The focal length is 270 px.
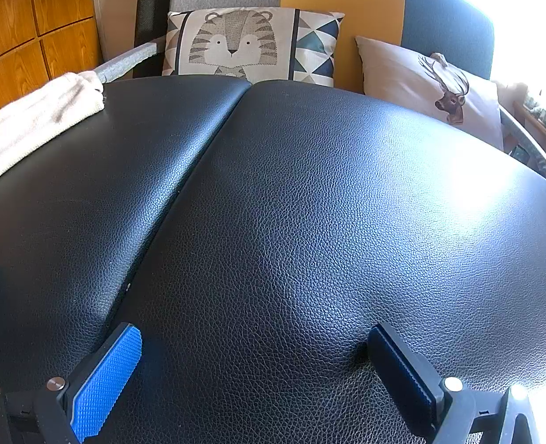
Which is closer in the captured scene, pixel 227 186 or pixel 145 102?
pixel 227 186

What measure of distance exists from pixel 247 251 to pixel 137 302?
0.058 m

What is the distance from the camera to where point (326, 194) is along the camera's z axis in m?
0.167

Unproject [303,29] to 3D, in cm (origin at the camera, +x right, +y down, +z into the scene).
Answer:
(9.1, -53.0, 61.1)

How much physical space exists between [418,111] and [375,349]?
0.722m

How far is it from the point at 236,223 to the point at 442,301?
11.9cm

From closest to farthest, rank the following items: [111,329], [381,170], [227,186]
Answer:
[111,329]
[227,186]
[381,170]

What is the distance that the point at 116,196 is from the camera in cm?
15.5

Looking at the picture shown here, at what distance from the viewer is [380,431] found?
7.6cm

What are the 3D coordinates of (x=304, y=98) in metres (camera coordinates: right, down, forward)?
(0.037, -0.139, 0.284)

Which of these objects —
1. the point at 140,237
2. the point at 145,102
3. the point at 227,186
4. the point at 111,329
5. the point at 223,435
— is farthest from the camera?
the point at 145,102

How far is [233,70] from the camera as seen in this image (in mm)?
668

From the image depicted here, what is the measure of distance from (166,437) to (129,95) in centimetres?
35.0

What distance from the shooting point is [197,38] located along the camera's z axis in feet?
2.094

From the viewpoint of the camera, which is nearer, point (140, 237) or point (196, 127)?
point (140, 237)

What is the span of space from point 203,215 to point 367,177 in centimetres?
11.5

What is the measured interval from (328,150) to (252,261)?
4.73 inches

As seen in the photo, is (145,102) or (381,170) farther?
(145,102)

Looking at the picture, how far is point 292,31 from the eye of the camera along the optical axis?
61.4 cm

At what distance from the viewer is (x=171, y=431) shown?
2.84 inches

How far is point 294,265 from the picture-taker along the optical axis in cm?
12.8

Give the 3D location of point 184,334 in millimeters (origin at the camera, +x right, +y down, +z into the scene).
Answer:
(-36, 46, 101)

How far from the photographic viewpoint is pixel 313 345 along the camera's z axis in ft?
0.334
